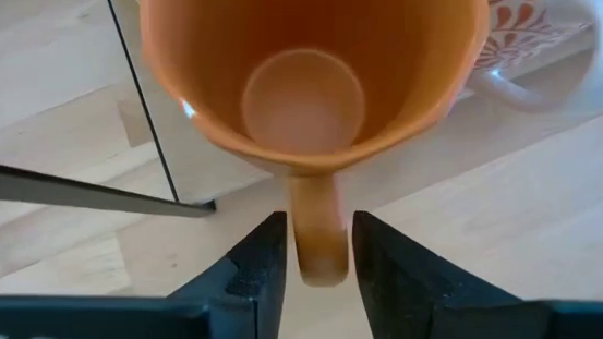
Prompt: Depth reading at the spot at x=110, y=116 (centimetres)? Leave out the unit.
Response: 22.3

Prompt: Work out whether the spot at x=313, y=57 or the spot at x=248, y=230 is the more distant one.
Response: spot at x=248, y=230

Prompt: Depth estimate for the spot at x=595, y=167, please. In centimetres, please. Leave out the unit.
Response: 22.5

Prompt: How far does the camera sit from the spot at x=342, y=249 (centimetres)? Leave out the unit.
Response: 10.4

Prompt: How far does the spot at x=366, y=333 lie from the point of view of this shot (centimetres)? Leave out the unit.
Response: 20.8

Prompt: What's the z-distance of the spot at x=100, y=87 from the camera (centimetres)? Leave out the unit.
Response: 22.5

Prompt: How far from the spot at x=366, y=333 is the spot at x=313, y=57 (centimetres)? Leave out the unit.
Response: 16.2

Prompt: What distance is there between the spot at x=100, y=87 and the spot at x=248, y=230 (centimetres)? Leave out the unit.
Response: 13.6

